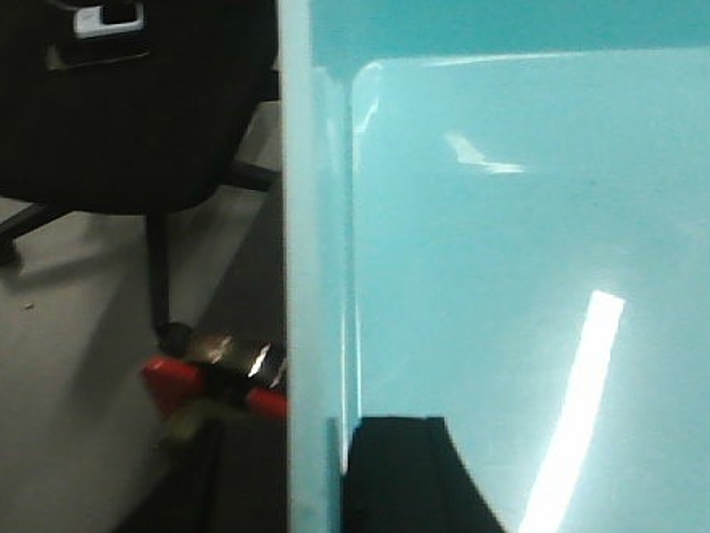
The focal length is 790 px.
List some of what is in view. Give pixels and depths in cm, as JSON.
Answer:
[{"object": "office chair", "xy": [71, 115], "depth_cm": 105.5}]

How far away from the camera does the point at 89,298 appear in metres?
1.492

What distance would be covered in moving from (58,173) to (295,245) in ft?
3.208

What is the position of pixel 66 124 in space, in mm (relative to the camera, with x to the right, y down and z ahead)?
(-387, -191, 1045)

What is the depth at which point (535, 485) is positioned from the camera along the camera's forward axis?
0.618ft

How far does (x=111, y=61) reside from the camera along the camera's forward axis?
3.633 ft

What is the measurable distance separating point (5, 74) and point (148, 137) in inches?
10.16

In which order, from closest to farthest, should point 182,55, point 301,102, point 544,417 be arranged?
point 301,102 < point 544,417 < point 182,55

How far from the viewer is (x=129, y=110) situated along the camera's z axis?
105.2 centimetres

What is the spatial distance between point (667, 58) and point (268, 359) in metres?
0.313

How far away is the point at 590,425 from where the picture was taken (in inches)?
7.66

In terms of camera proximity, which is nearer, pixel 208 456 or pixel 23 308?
pixel 208 456

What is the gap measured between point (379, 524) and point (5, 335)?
4.955 ft

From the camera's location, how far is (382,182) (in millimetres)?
214

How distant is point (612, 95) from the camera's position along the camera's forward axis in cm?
22.5

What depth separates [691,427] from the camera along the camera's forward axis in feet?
0.641

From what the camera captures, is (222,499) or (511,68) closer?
(222,499)

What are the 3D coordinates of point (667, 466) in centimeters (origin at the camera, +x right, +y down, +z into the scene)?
(7.2, 4.6, 19.1)
